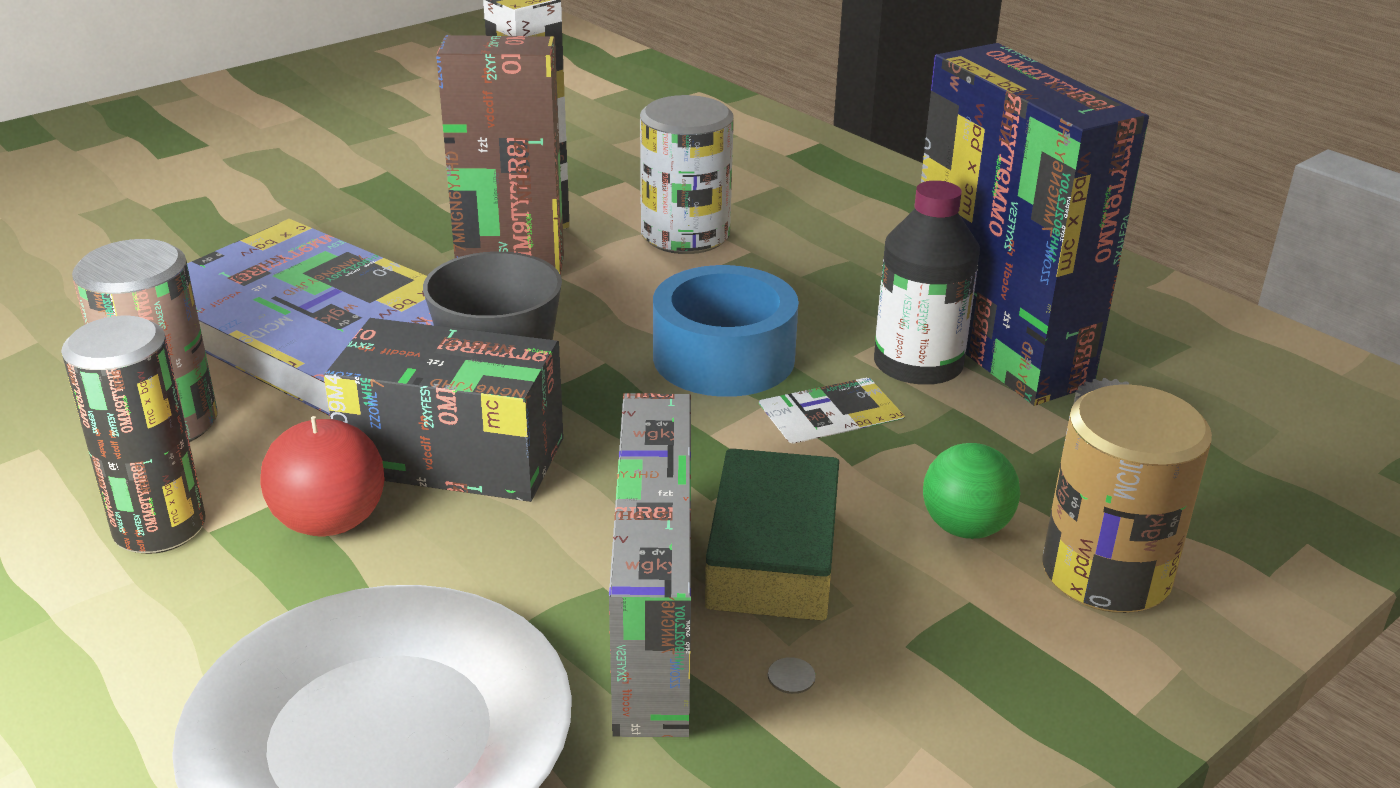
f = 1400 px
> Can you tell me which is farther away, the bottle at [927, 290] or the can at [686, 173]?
the can
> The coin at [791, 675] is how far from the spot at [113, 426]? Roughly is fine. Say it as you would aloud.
thirty-nine centimetres
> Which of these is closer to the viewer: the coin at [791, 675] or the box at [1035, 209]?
the coin
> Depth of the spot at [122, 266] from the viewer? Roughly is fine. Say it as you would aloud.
eighty-five centimetres
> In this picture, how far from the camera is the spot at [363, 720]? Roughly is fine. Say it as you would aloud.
seventy-one centimetres
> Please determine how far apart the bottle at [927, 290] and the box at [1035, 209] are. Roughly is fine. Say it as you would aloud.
nine centimetres
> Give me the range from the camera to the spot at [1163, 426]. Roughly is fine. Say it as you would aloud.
seventy-five centimetres
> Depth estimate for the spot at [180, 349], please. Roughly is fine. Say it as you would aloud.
eighty-seven centimetres
